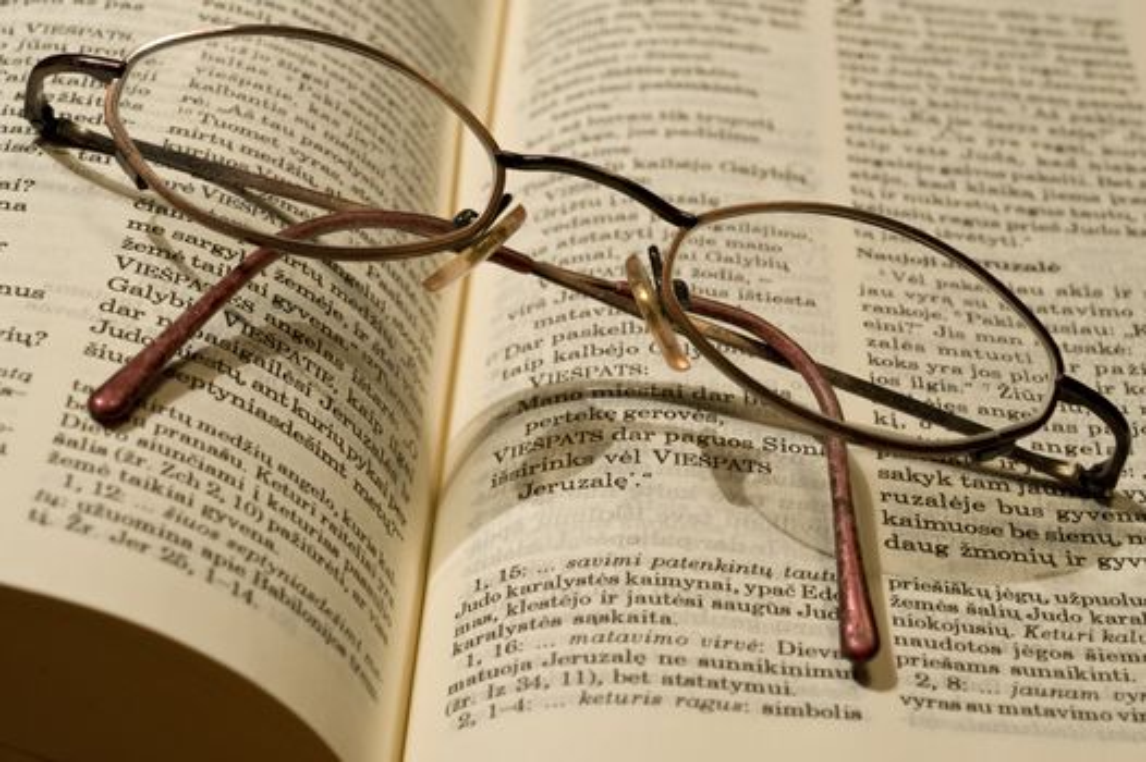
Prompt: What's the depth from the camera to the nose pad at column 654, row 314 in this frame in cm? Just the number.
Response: 22.8

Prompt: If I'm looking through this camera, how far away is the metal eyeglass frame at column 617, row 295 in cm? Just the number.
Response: 23.6

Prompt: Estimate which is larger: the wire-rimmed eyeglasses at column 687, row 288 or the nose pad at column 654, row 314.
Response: wire-rimmed eyeglasses

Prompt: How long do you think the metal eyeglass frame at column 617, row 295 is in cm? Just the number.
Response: 13.2

